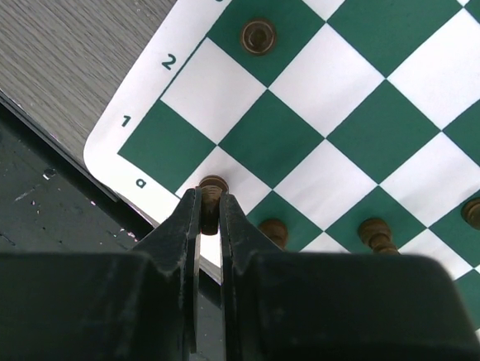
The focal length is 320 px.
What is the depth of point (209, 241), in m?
0.183
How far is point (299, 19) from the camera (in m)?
0.138
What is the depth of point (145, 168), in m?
0.171
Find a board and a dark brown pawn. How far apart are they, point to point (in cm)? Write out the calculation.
Board: at (344, 127), depth ≈ 15.2 cm
Dark brown pawn: at (374, 232), depth ≈ 16.1 cm
Offset in the image plane ≈ 5.5 cm
Depth offset = 16.1 - 15.2 = 0.9 cm
Straight-line distance = √(offset in the image plane² + depth offset²) = √(5.5² + 0.9²) = 5.6 cm
